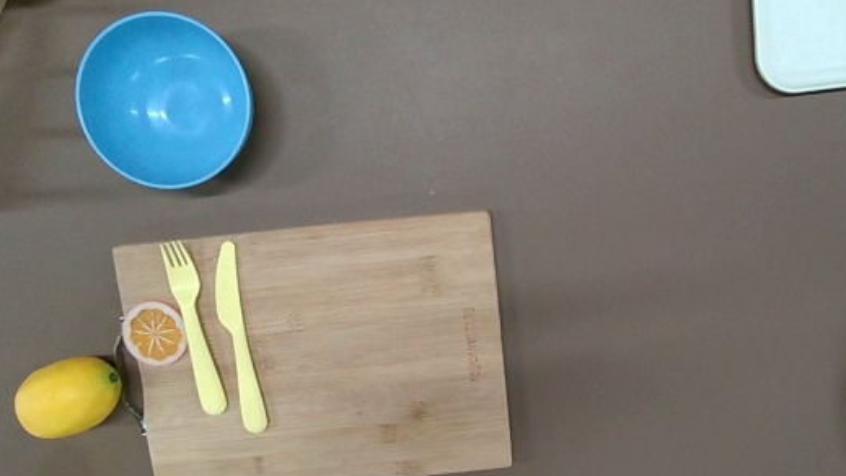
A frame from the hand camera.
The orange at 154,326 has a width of 5.4 centimetres.
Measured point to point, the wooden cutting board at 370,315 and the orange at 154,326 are 19.1 centimetres apart.
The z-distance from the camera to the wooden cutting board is 56.0 centimetres.
